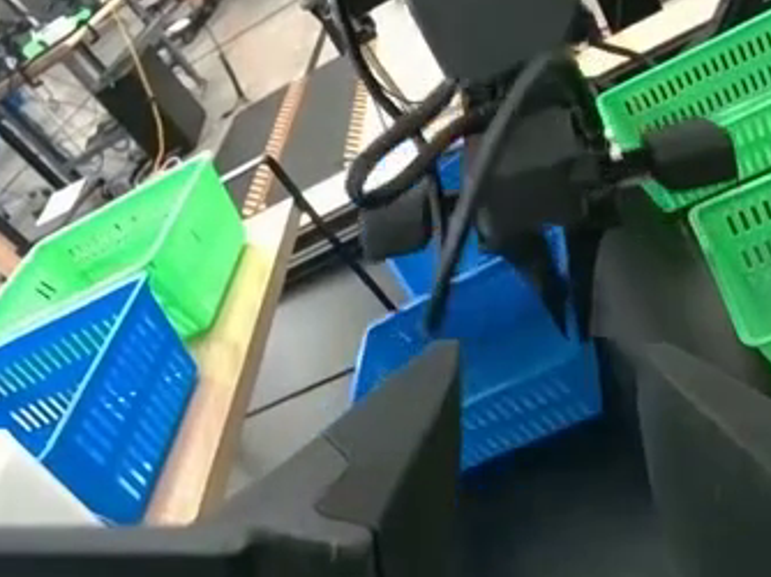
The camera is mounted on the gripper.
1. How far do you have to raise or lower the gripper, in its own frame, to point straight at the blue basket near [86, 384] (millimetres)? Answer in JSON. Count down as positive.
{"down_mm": 101}
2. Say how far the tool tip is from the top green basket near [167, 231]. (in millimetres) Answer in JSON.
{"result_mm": 335}
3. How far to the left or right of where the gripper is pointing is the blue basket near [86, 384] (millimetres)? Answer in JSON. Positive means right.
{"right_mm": -172}
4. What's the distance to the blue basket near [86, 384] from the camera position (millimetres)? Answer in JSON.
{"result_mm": 301}
